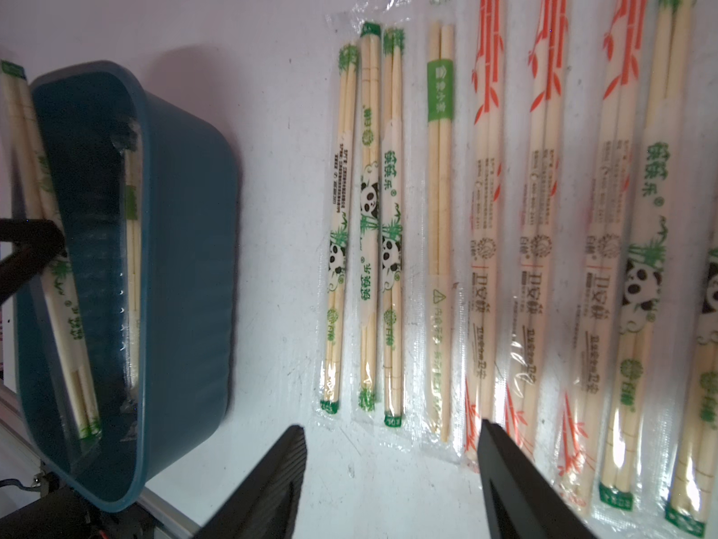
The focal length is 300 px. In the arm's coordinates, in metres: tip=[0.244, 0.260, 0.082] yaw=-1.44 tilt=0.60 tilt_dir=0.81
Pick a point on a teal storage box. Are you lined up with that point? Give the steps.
Teal storage box: at (92, 94)
Spot straight below the gripper: (452, 373)
Error right in the image ≈ -0.220 m
Error up in the image ≈ 0.152 m
Image right, in the arm's axes = (cos(yaw), sin(yaw)) = (cos(-1.44), sin(-1.44)) = (0.130, -0.991)
Image up, in the arm's axes = (-sin(yaw), cos(yaw)) = (0.991, 0.130)
Move = error right * image right + error up * image up = -0.220 * (0.130, -0.991) + 0.152 * (0.991, 0.130) = (0.122, 0.238) m
New position = tip + move = (0.244, 0.260) + (0.122, 0.238) = (0.366, 0.498) m
Length of the move = sqrt(0.122^2 + 0.238^2) = 0.267 m
Lined up (within 0.02 m)? 0.267 >= 0.02, so no
